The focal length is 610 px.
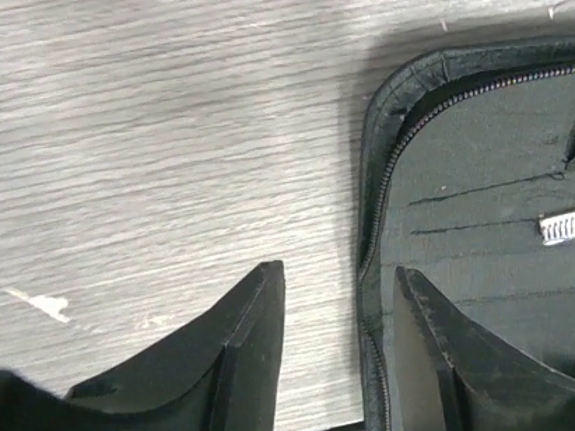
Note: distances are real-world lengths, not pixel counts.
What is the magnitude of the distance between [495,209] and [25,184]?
6.18 inches

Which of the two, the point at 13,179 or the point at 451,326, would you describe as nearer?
the point at 451,326

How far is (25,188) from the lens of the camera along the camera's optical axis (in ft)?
0.66

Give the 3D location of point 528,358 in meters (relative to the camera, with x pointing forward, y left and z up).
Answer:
(0.085, -0.035, -0.021)

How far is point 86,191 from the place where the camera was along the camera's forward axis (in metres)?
0.20

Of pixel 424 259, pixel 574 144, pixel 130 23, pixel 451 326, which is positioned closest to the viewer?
pixel 451 326

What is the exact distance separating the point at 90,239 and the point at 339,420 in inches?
5.43

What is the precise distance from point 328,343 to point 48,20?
154mm

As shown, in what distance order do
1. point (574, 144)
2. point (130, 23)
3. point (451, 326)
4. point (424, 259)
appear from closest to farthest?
point (451, 326), point (130, 23), point (574, 144), point (424, 259)

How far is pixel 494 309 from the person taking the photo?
0.24 meters

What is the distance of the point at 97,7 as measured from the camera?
0.562ft

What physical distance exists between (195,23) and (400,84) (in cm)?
6.3

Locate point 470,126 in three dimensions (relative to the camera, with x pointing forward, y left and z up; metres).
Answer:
(0.187, -0.058, 0.028)

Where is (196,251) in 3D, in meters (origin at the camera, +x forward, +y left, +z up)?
(0.218, 0.031, -0.012)

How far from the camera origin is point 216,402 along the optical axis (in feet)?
0.24

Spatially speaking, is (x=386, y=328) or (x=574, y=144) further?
(x=386, y=328)

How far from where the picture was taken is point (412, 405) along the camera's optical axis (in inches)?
4.04

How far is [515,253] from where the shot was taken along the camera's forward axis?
22.4cm

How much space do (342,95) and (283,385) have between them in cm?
13.0

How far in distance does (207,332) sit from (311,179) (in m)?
0.11

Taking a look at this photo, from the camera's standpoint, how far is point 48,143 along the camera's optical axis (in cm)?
19.2

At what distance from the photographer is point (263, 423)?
0.376 feet
